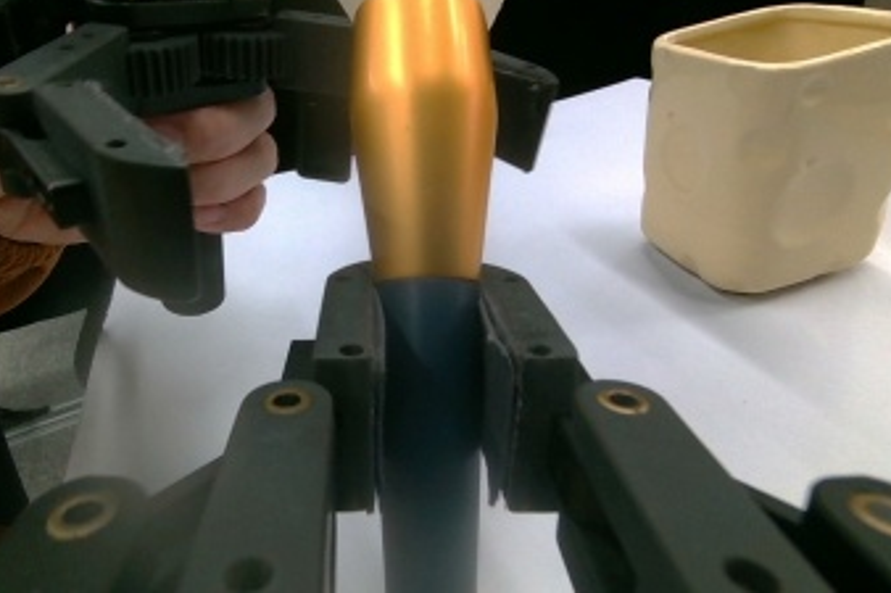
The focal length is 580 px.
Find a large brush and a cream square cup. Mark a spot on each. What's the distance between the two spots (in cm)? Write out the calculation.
Large brush: at (438, 220), depth ~ 7.6 cm
Cream square cup: at (792, 85), depth ~ 20.7 cm
Offset in the image plane ~ 15.7 cm
Depth offset = 20.7 - 7.6 = 13.1 cm
Total distance = sqrt(offset in the image plane**2 + depth offset**2) = sqrt(15.7**2 + 13.1**2) = 20.4 cm
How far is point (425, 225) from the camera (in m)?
0.07
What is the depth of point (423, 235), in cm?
7.5
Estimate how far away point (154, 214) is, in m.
0.08
